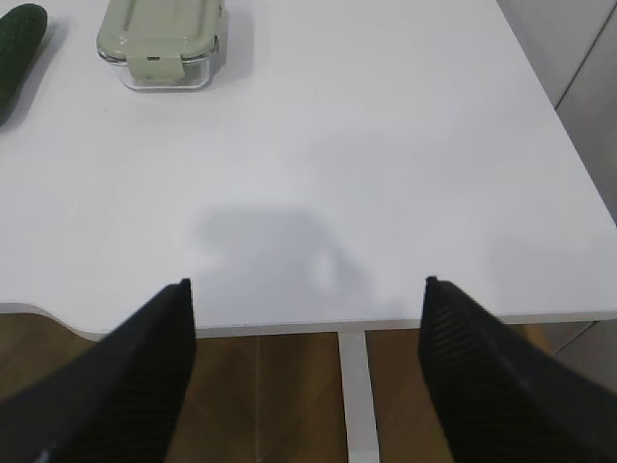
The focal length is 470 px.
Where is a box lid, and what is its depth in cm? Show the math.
Position in the image: (150, 34)
Edges: (97, 40), (215, 40)
Apparent size = 215 − 97 = 118 px
Actual size ≈ 9.7 cm
Depth = focal length × actual size ÷ apparent size = 470 × 9.7 ÷ 118 = 38.6 cm
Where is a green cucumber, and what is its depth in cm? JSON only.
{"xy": [24, 23], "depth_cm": 45.3}
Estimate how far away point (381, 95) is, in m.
0.46
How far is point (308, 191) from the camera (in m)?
0.39
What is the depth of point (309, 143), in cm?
42.2
